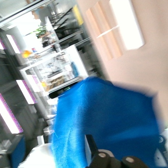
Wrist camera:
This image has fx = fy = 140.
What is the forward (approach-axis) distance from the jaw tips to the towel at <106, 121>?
around 0.036 meters
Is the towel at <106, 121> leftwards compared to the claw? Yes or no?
no
